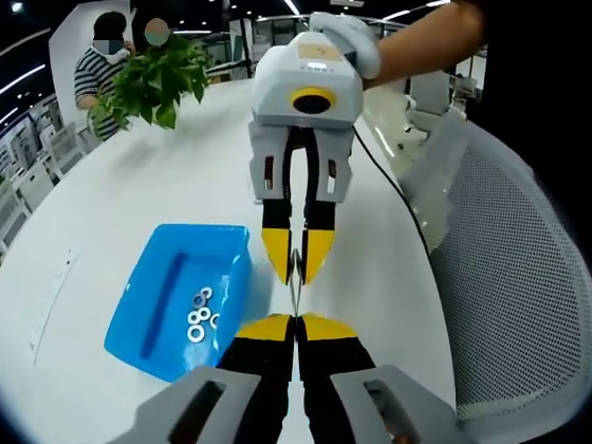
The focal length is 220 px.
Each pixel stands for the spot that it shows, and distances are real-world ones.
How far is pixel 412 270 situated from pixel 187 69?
2.091 ft

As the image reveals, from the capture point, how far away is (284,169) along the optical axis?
0.171 m

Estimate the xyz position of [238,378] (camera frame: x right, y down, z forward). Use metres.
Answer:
(-0.017, 0.047, 0.053)

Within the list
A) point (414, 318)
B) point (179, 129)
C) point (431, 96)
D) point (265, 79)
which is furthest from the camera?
point (431, 96)

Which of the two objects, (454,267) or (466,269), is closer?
(466,269)

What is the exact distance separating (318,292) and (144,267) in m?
0.194

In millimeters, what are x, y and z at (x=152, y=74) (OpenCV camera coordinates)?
(-338, -344, 358)

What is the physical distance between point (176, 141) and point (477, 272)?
0.752 metres

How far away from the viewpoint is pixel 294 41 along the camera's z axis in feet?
0.329

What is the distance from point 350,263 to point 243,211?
17.2 centimetres

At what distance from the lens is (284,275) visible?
0.170 meters

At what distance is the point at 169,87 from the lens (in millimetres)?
423

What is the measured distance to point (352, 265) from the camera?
25.1 centimetres

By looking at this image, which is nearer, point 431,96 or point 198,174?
point 198,174

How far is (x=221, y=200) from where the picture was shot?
0.350m

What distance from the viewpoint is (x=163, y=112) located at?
1.461ft

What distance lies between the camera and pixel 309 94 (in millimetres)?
108

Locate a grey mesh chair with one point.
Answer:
(522, 278)
